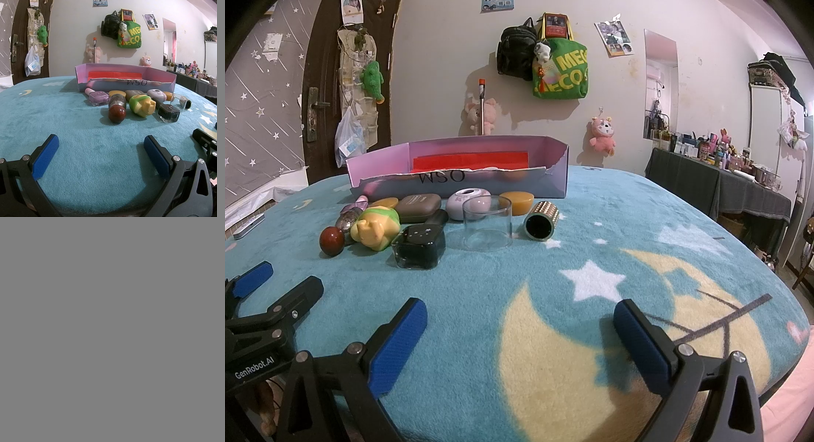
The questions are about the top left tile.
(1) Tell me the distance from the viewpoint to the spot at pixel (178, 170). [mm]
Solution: 52 mm
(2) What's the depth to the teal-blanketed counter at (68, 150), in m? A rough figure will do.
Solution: 0.10 m
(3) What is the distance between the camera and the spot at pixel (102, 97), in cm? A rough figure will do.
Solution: 20 cm
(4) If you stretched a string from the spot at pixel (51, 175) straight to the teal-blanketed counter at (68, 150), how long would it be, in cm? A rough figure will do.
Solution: 3 cm
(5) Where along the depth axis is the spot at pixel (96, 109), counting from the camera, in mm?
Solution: 183 mm
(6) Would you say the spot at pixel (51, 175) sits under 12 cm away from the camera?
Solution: Yes
